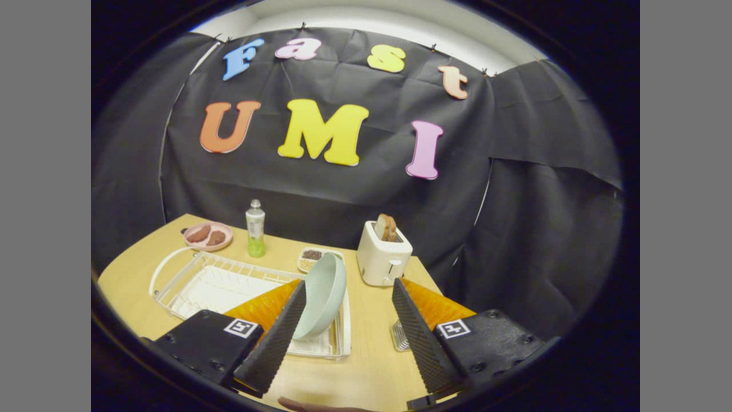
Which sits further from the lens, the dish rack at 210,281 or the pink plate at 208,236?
the pink plate
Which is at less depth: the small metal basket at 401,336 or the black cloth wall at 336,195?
the small metal basket
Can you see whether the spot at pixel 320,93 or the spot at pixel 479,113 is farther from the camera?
the spot at pixel 479,113
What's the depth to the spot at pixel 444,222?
894 mm
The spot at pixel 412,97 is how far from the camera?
728 mm
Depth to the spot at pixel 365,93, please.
697 mm
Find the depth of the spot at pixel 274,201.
737 mm
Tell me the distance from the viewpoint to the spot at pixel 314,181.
757 mm
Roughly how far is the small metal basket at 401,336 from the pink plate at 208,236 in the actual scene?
741 mm
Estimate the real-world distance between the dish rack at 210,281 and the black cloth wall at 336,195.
617 mm
